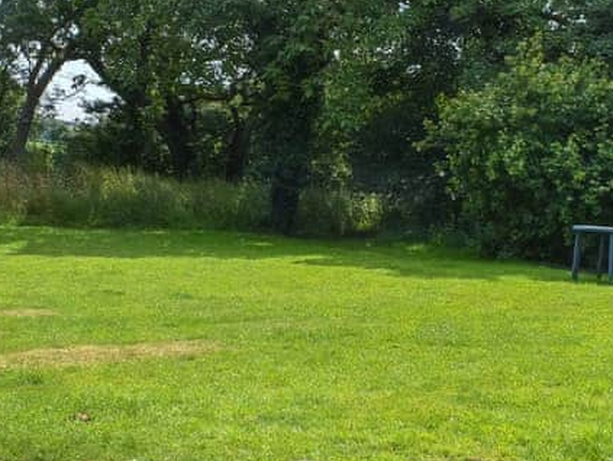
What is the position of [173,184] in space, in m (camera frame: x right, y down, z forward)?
(-2.63, -0.91, 18.48)

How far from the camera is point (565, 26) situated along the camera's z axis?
54.5 feet

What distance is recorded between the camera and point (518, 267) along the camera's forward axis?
1223cm

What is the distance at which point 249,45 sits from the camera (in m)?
18.7

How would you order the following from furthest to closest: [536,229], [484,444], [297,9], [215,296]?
[297,9], [536,229], [215,296], [484,444]

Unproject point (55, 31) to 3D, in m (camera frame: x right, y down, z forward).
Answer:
(-6.28, -4.99, 23.28)

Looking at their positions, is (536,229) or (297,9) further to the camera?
(297,9)

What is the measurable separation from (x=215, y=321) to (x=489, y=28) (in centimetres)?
1231

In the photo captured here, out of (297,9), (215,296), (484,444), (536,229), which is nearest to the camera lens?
(484,444)

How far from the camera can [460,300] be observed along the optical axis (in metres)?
8.40

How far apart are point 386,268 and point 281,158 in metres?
6.87

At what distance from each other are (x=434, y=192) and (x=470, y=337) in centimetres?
1163

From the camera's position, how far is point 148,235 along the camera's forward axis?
609 inches

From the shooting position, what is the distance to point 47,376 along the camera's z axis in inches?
200

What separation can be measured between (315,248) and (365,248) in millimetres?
1090

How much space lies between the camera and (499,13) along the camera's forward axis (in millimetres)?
17000

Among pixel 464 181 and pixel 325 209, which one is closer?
pixel 464 181

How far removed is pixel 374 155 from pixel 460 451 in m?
15.5

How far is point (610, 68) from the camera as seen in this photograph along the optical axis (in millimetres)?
15237

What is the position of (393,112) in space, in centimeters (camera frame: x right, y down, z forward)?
(177, -240, 1889)

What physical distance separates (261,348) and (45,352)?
4.35 feet

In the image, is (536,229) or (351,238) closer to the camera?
(536,229)

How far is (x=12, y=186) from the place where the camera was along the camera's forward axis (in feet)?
57.1
